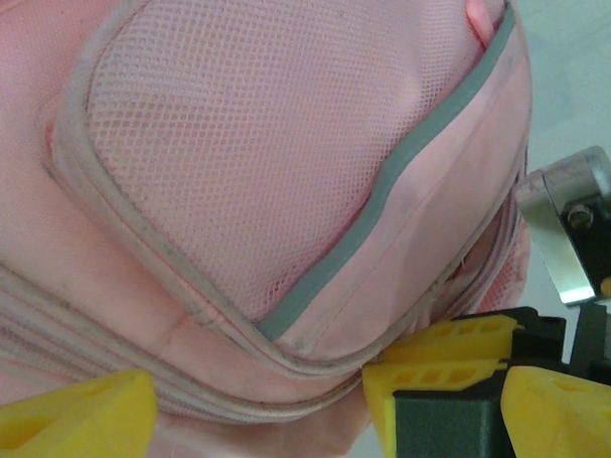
The along-axis distance from the fingertips to the bag located at (197, 256) works out to 0.03 metres.
The horizontal offset in the image from the tool tip to the bag located at (197, 256) is 0.04 metres left.
The up/down offset of the bag located at (197, 256) from the tool axis, in the tool frame, is 0.02 metres up.
